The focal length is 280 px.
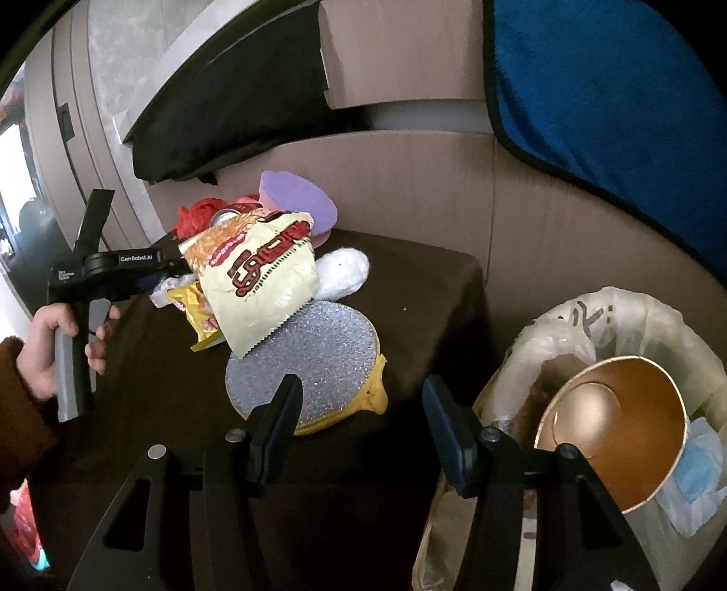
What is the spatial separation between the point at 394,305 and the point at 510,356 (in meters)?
0.101

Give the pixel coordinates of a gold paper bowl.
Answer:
(614,428)

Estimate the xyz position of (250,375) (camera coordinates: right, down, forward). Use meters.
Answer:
(-0.072, 0.044, 0.168)

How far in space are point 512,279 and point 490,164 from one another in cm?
11.3

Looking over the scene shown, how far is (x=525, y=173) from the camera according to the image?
177 millimetres

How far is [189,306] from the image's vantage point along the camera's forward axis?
0.724ft

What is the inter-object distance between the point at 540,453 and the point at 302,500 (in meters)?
0.113

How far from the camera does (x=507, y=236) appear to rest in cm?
22.2

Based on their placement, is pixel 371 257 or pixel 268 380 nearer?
pixel 268 380

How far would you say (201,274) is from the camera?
215mm

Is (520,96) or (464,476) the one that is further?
(520,96)

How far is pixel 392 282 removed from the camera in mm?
237

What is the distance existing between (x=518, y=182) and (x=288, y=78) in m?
0.237

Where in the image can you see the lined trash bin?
(636, 318)

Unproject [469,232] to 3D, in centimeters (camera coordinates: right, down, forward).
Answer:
(10.0, -7.0, 24.3)

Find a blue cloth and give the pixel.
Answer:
(614, 91)

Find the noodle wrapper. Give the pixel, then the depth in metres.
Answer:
(259,277), 0.202 metres

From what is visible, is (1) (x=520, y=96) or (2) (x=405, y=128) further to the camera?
(2) (x=405, y=128)

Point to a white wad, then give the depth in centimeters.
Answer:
(346, 273), 22.1 centimeters

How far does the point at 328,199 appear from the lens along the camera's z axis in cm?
30.0

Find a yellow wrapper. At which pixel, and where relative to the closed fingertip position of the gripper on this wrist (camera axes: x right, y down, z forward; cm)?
(200, 318), offset (-13.7, -2.7, 7.9)

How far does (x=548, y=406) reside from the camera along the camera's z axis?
0.308ft

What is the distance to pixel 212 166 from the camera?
1.140 feet
